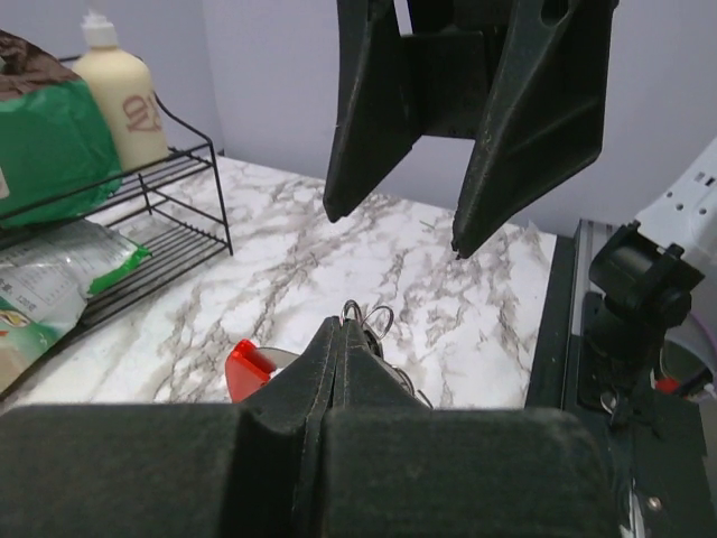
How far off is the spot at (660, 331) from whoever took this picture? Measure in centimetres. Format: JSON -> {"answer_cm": 44.1}
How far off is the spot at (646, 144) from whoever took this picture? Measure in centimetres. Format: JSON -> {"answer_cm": 64.0}
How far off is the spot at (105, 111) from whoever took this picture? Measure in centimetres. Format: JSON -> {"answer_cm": 46.2}
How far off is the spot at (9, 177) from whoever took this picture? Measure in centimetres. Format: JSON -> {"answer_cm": 38.5}
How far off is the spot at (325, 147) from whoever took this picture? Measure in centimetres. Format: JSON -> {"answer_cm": 86.4}
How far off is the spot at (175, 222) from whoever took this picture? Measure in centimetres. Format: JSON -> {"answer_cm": 70.0}
